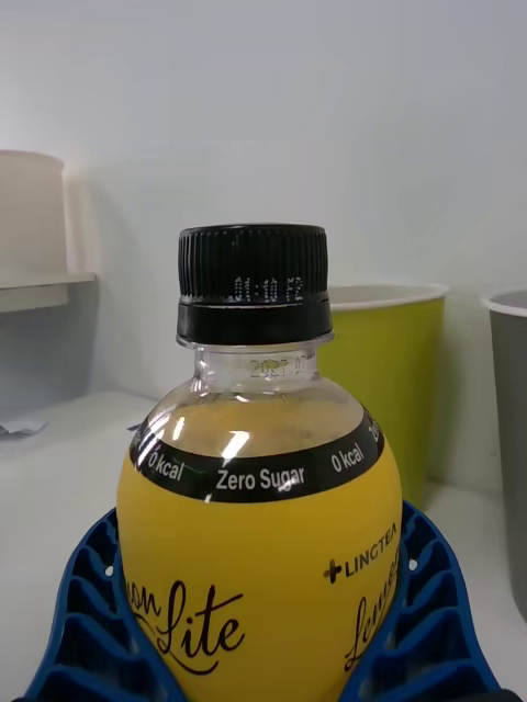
Operator: Note to self: check how much farther the surface at <279, 123> is from the camera than the surface at <508, 91>. Give it in cm. Answer in a sentence.
Robot: The surface at <279, 123> is 16.5 centimeters farther back.
Operator: Out of the surface at <286, 56> and the surface at <125, 137>, which is closer in? Answer in a sentence.
Robot: The surface at <286, 56> is closer.
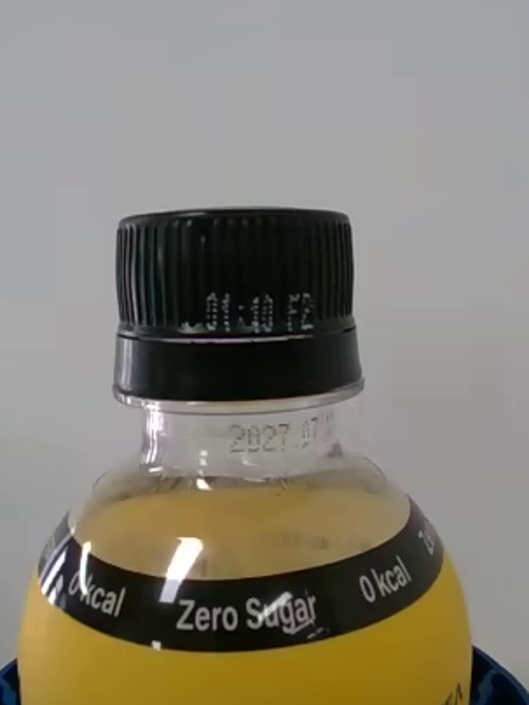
Operator: Note to self: check how much farther the surface at <93, 466> is from the camera than the surface at <241, 198>. Give it in cm. Answer in a sentence.
Robot: The surface at <93, 466> is 15.2 centimeters farther back.
Operator: Out of the surface at <18, 555> and the surface at <196, 201>, which is closer in? Answer in a sentence.
Robot: The surface at <196, 201> is closer.
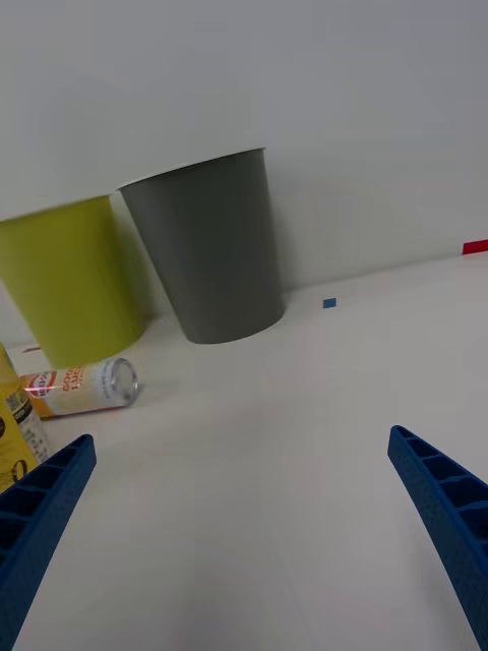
Operator: Out of the surface at <122, 485> and the surface at <178, 298>, which is closer in? Answer in a sentence.
Robot: The surface at <122, 485> is closer.
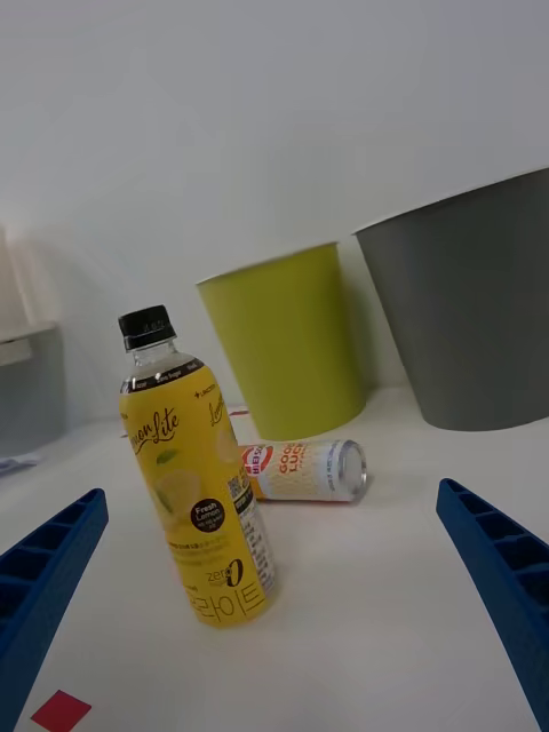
Operator: Out of the surface at <72, 301> and the surface at <463, 337>, which is closer in? Answer in a sentence.
Robot: The surface at <463, 337> is closer.
